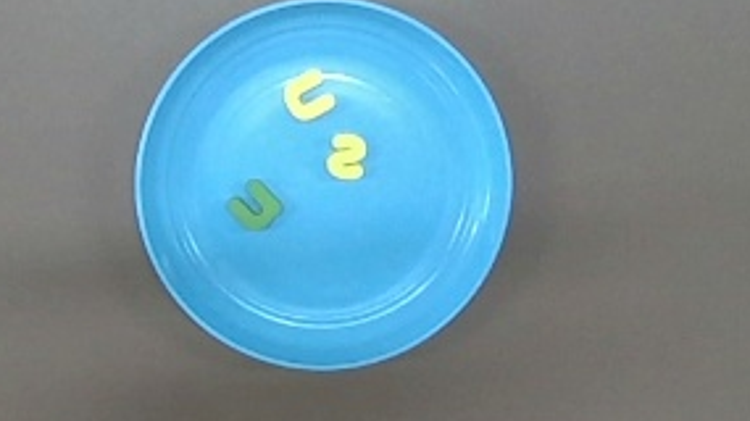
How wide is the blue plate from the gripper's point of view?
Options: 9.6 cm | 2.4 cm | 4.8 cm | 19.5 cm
19.5 cm
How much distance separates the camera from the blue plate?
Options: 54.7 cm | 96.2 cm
54.7 cm
